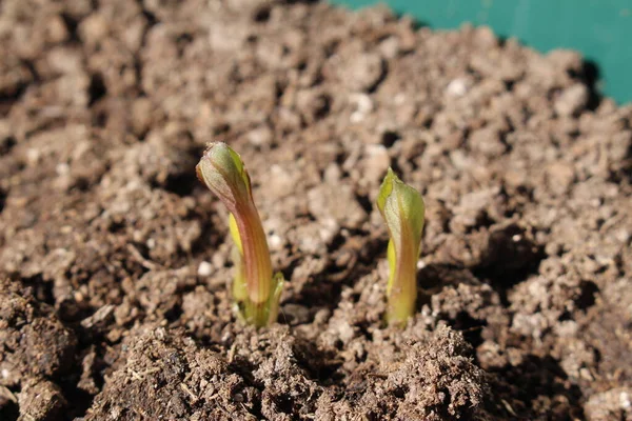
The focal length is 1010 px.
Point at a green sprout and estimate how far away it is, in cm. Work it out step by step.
Pixel: (244, 235)
Opposite edges: (217, 142), (268, 323)
Size in pixels = √((268 − 217)² + (323 − 142)²) = 188 px
Real size ≈ 4.0 cm
Distance = focal length × real size / size in pixels = 1010 × 4.0 / 188 = 21.5 cm
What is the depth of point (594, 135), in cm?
27.6
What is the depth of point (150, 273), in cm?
24.2
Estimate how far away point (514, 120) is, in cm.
28.1
